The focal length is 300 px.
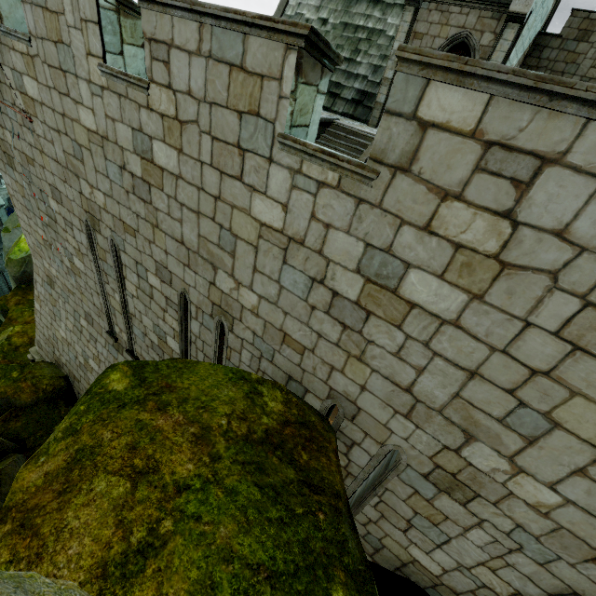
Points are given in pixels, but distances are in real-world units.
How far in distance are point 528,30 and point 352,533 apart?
667 inches

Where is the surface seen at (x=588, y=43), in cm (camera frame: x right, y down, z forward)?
(1214, -1066, 1247)

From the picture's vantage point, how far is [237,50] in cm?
292

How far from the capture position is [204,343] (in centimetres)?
571

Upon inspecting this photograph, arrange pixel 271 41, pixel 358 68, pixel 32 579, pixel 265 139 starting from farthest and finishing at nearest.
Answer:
pixel 358 68
pixel 265 139
pixel 271 41
pixel 32 579

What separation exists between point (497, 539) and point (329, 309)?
335 centimetres

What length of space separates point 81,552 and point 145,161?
4573 millimetres

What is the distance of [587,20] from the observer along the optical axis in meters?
12.2

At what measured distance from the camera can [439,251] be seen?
2.59 meters

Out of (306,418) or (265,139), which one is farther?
(306,418)

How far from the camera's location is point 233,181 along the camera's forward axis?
3.63m

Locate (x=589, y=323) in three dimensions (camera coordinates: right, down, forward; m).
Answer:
(2.14, 0.19, 2.19)

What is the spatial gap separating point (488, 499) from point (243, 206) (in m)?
4.42

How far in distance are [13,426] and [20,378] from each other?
1.69 meters

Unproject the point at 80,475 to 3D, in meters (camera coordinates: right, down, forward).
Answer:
(-1.75, 1.43, 2.40)

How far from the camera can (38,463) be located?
2.56m

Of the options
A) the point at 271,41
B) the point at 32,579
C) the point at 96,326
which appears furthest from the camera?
the point at 96,326

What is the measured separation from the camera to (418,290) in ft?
9.31

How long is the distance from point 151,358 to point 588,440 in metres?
8.04

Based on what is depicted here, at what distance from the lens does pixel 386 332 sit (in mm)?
3242

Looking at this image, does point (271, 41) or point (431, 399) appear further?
point (431, 399)

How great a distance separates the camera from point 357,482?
464 centimetres
